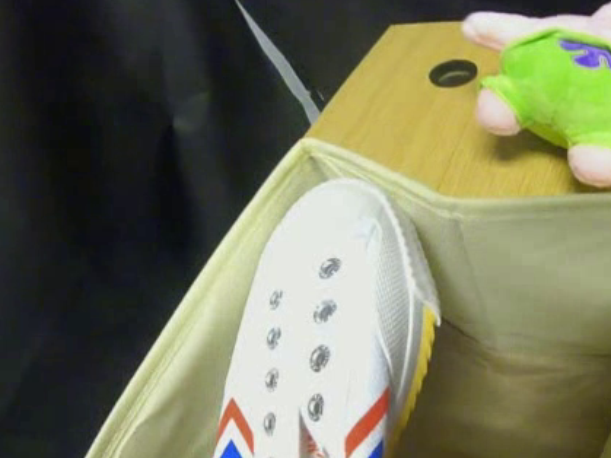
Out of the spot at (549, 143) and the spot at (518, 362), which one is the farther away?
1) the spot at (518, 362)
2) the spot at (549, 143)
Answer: 2
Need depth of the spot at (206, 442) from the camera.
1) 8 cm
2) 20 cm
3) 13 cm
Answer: 2
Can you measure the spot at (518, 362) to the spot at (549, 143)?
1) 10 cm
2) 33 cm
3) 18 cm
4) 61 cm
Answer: 3
